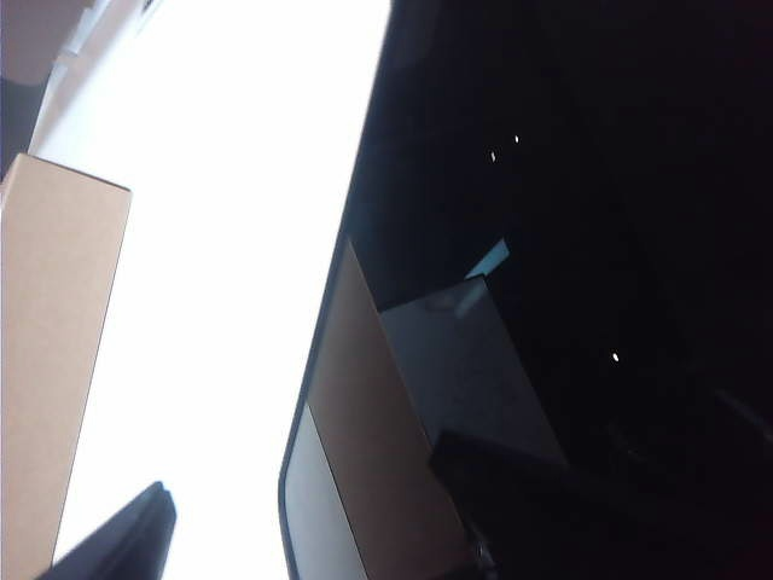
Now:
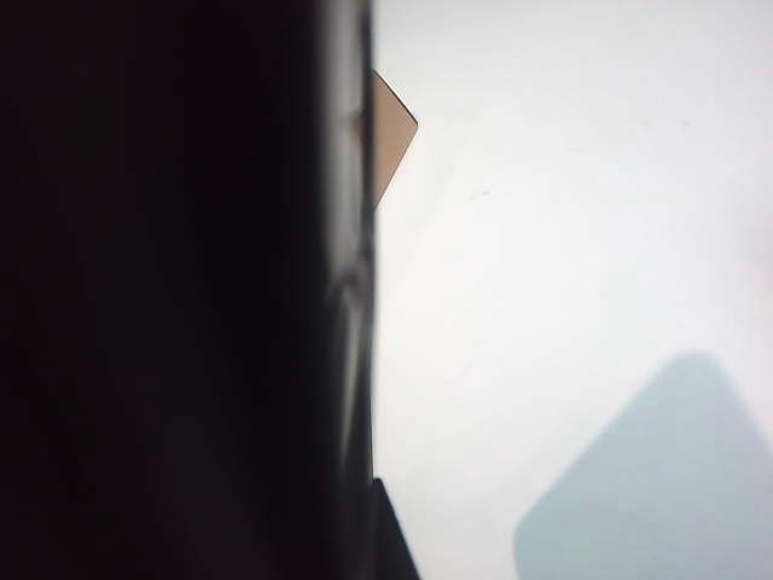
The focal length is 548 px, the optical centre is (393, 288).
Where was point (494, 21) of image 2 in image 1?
[170, 37]
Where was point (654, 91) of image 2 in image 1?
[289, 35]
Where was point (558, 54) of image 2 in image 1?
[214, 43]
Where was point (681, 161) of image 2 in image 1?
[323, 113]
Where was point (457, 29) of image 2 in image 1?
[146, 65]
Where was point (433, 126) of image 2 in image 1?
[134, 188]
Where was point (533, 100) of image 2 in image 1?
[201, 111]
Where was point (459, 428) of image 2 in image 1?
out of view
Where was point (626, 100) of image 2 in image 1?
[269, 63]
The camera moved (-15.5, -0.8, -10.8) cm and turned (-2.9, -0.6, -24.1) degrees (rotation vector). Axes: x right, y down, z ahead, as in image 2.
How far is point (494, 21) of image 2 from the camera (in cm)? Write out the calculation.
In image 1: (170, 37)
Lens distortion: small
Corrected for the turn = (170, 37) rotated by (2.9, 0.6, 24.1) degrees = (301, -66)
Disparity in x = 301 - 494 = -193 px
Pixels from centre = 301 - 393 = -92 px
Depth = (focal length * move right - pixels from centre * move ahead) / disparity = (548 * (-15.5) - (-92) * (-10.8)) / (-193) = (-8494 - 993.6) / (-193) = -9487.6 / (-193) = 49.2 cm
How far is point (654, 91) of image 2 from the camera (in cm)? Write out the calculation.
In image 1: (289, 35)
Lens distortion: small
Corrected for the turn = (289, 35) rotated by (2.9, 0.6, 24.1) degrees = (413, -19)
Disparity in x = 413 - 654 = -241 px
Pixels from centre = 413 - 393 = 20 px
Depth = (focal length * move right - pixels from centre * move ahead) / disparity = (548 * (-15.5) - 20 * (-10.8)) / (-241) = (-8494 - (-216)) / (-241) = -8278 / (-241) = 34.3 cm
